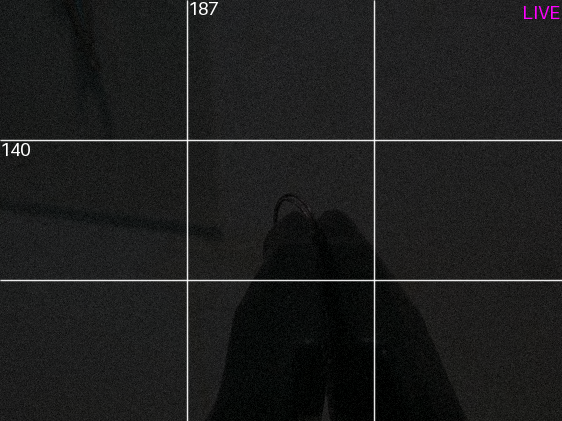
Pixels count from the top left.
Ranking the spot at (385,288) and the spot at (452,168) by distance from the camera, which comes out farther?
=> spot at (452,168)
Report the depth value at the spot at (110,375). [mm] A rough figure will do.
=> 314
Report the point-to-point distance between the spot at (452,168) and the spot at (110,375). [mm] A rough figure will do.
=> 320
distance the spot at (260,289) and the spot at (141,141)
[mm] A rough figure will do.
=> 155
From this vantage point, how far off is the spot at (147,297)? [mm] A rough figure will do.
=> 256
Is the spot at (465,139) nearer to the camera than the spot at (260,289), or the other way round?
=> spot at (260,289)
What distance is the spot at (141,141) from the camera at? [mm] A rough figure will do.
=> 194
